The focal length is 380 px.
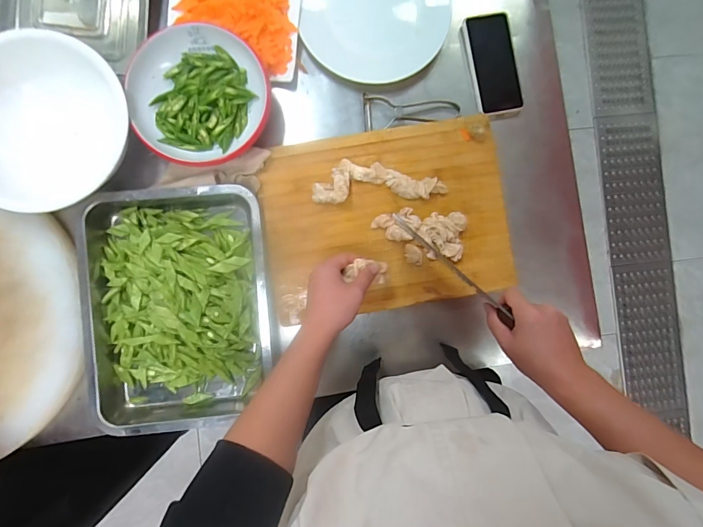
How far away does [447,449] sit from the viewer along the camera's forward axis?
27.3 centimetres

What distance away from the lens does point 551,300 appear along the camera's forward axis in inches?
24.33

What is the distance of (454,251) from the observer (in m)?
0.58

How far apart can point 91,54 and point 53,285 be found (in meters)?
0.33

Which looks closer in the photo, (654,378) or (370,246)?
(370,246)

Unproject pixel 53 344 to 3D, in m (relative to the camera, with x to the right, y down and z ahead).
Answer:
(-0.433, 0.118, 0.569)

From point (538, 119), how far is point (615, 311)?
46.85 inches

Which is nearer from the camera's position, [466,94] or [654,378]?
[466,94]

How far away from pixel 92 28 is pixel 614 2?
172.9 centimetres

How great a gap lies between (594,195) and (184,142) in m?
1.52

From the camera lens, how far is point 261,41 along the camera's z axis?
57.3 cm

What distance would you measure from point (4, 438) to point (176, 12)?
688mm

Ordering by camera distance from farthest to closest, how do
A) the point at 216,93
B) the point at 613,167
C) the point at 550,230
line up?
the point at 613,167
the point at 550,230
the point at 216,93

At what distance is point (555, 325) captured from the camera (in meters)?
0.43

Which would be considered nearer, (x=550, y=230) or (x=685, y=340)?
(x=550, y=230)

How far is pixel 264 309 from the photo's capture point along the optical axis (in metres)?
0.57

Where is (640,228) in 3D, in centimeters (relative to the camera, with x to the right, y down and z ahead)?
(111.5, -13.5, 141.9)

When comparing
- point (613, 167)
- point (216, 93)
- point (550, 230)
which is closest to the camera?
point (216, 93)

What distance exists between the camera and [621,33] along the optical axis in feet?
4.62

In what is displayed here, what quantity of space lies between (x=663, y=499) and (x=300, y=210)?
0.49 meters

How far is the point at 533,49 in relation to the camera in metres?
0.61

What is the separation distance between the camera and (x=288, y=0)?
23.02 inches

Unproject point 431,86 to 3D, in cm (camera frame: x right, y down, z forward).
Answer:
(13.1, -28.6, 60.3)
